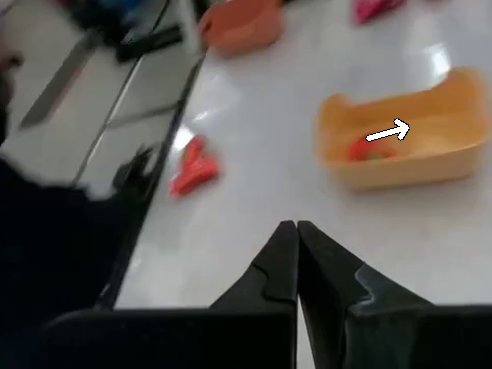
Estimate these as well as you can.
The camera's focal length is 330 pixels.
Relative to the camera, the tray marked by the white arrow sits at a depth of 14.5 inches.
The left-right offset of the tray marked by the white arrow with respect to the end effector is 5.7 inches to the right.
